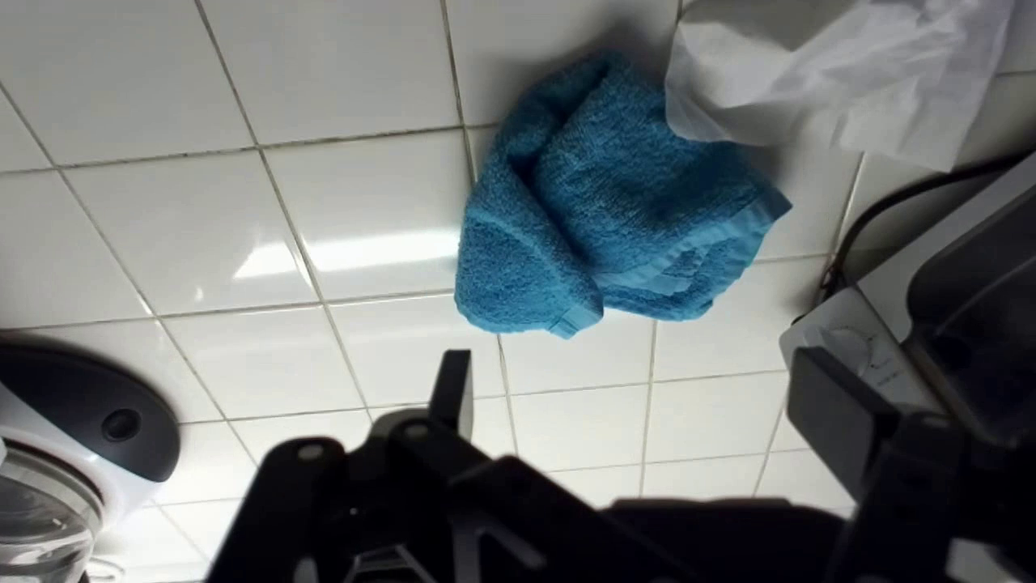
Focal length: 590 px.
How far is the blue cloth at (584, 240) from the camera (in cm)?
33.7
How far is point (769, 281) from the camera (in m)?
0.398
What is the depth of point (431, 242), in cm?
36.8
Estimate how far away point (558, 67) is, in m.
0.298
